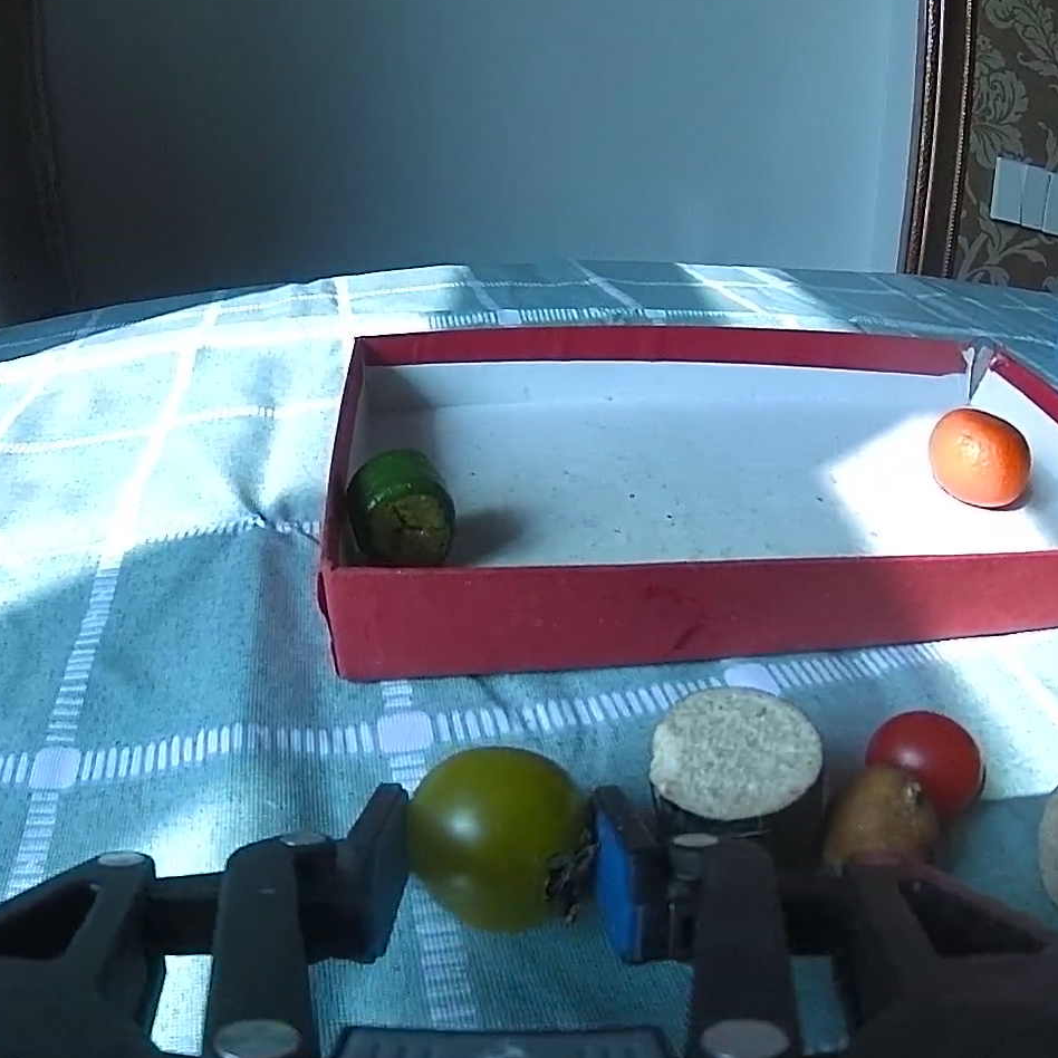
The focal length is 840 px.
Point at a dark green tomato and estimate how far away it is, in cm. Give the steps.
Position in the image: (498, 818)
Edges: (410, 805), (573, 865)
Span in pixels = √((573 − 410)² + (865 − 805)²) = 174 px
Real span ≈ 3.0 cm
Depth = focal length × real span ÷ span in pixels = 840 × 3.0 ÷ 174 = 14.5 cm
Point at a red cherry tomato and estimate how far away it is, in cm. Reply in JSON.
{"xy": [919, 742], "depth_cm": 16.5}
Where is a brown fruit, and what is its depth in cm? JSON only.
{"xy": [882, 808], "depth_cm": 14.5}
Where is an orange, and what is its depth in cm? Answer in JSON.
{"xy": [981, 460], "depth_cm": 27.8}
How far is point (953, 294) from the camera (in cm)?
64.1
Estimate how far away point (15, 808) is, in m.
0.168
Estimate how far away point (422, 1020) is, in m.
0.132
